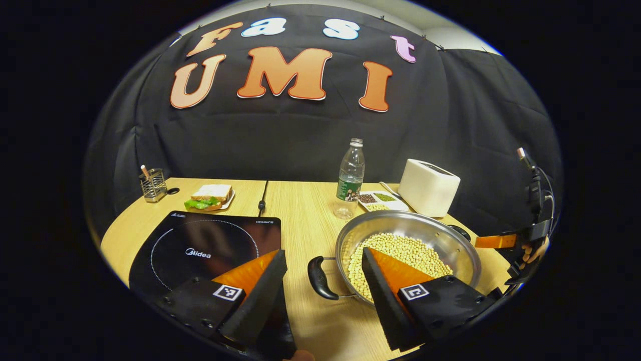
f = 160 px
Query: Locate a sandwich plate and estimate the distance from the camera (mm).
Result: (210, 195), 359 mm
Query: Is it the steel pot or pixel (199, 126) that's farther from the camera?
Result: Pixel (199, 126)
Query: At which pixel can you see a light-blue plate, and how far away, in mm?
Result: I'd need a view that shows the light-blue plate, and this one doesn't.
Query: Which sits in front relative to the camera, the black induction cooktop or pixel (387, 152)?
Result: The black induction cooktop
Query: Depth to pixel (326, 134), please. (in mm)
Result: 686 mm
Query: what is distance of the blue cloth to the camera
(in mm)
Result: The camera can't see the blue cloth from here.
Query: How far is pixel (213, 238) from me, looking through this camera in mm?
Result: 209 mm
